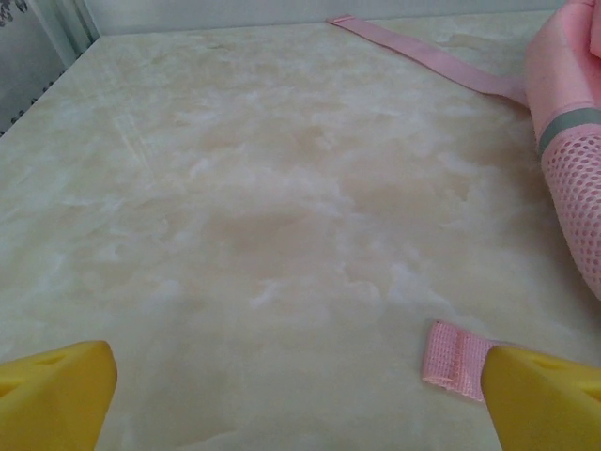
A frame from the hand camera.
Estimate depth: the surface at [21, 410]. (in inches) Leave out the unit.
2.5
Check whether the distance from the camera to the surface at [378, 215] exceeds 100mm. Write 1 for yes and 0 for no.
1
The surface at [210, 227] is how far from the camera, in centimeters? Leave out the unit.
19.7
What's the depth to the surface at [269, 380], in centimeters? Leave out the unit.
14.3
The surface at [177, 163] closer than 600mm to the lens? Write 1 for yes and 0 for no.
1
